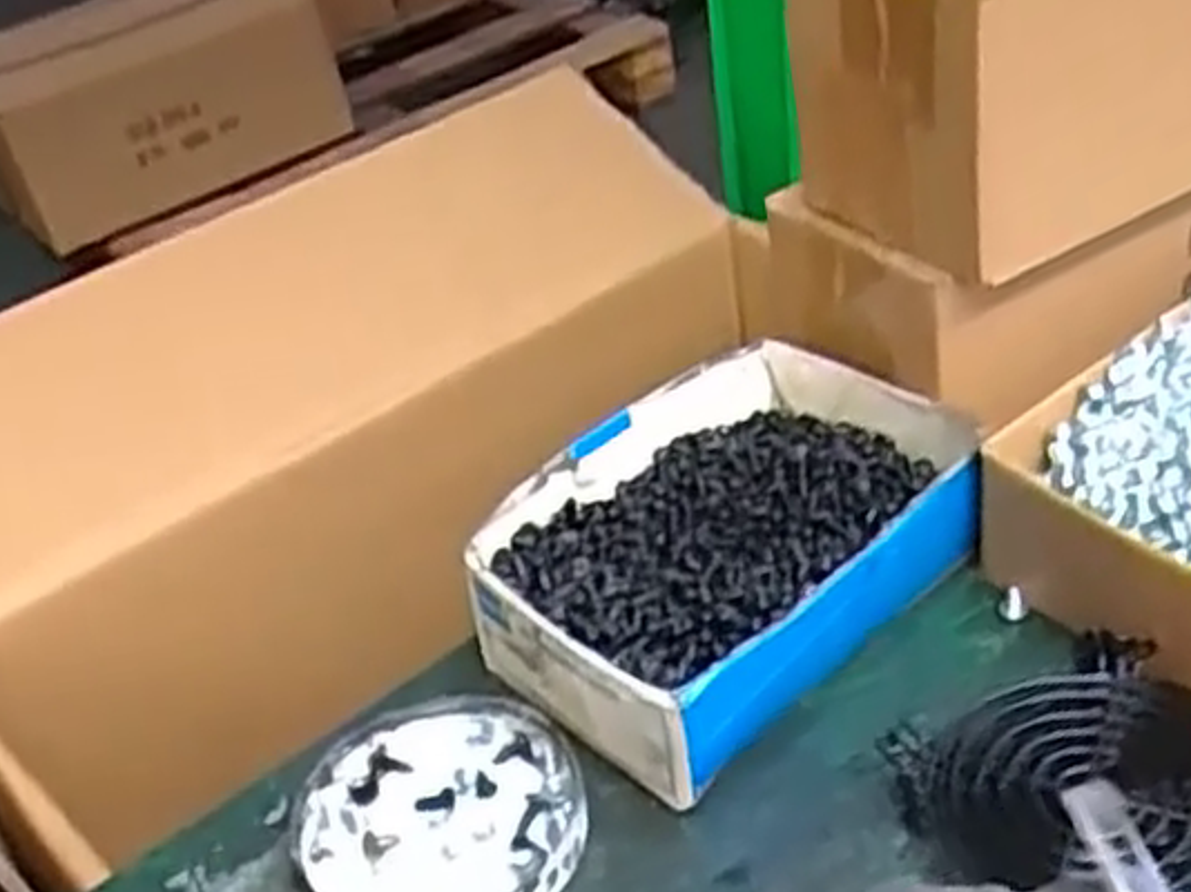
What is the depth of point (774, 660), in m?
0.48
